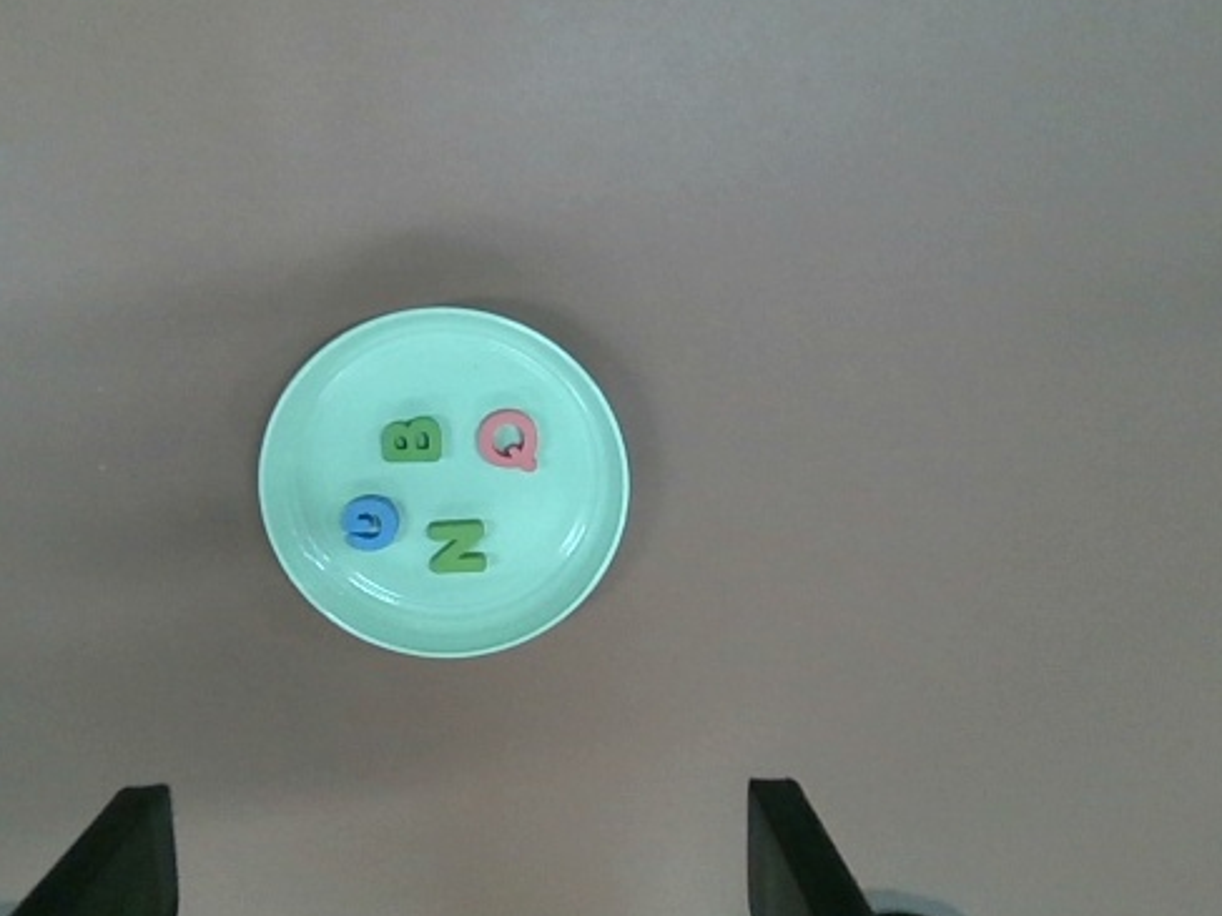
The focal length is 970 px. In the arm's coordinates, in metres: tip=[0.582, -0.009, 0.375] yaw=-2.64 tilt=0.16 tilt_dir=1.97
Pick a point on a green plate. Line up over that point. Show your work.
Green plate: pixel (445, 478)
Going straight down, the gripper lands at: (508, 368)
Error right in the picture ≈ -0.036 m
Error up in the picture ≈ -0.062 m
Picture right, in the arm's axes = (cos(yaw), sin(yaw)) = (cos(-2.64), sin(-2.64)) = (-0.877, -0.481)
Picture up, in the arm's axes = (-sin(yaw), cos(yaw)) = (0.481, -0.877)
Move = error right * picture right + error up * picture up = -0.036 * (-0.877, -0.481) + (-0.062) * (0.481, -0.877) = (0.002, 0.072) m
Target = tip + move = (0.582, -0.009) + (0.002, 0.072) = (0.584, 0.063) m
Distance to move = sqrt(0.002^2 + 0.072^2) = 0.072 m
Lined up to begin with (within 0.02 m)? 0.072 >= 0.02, so no
